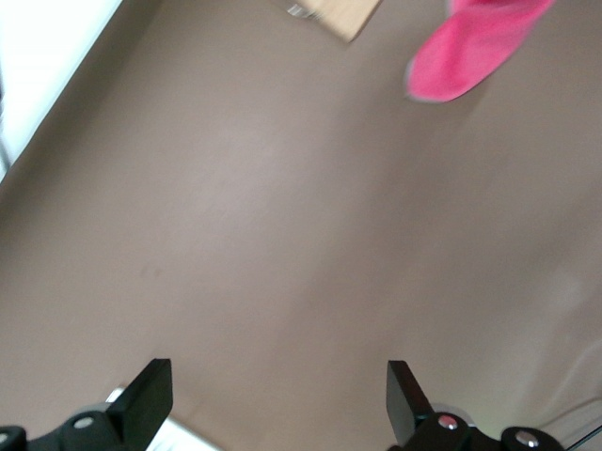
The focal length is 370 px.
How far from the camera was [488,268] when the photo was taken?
0.646 meters

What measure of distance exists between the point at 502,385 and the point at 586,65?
1.908ft

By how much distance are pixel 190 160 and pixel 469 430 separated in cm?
59.5

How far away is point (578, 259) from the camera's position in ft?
2.125

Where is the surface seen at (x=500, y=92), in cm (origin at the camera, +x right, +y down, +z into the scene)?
(33.5, -23.4, 61.6)

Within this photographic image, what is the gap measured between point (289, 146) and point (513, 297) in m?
0.482

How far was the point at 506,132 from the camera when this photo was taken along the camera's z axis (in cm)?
62.3

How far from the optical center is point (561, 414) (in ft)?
2.221

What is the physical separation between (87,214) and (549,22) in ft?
2.779

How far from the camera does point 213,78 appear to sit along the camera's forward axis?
1.985 ft

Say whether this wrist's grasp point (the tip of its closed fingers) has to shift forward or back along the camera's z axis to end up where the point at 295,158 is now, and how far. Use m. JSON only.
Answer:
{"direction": "forward", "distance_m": 0.457}

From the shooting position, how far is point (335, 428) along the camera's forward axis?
26.41 inches

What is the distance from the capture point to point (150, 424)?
0.427 feet

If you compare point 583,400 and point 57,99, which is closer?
point 57,99

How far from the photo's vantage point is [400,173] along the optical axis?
627mm

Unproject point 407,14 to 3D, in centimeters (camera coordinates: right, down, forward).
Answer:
(17.2, -35.8, 60.0)

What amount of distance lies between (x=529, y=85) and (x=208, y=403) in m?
0.794

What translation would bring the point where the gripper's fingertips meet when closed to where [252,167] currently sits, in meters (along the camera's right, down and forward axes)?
(-0.077, -0.168, 0.457)

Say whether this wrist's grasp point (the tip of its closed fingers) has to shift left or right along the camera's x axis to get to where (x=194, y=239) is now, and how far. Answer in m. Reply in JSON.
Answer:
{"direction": "left", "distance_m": 0.180}

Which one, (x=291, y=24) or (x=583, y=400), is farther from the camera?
(x=583, y=400)

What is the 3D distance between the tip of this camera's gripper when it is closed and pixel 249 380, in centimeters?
54.4

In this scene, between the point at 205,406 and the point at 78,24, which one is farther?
the point at 205,406

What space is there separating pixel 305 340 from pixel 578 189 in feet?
1.812

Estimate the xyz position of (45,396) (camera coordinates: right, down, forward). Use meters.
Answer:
(-0.467, 0.301, 0.654)

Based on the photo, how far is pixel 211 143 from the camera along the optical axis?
0.615m
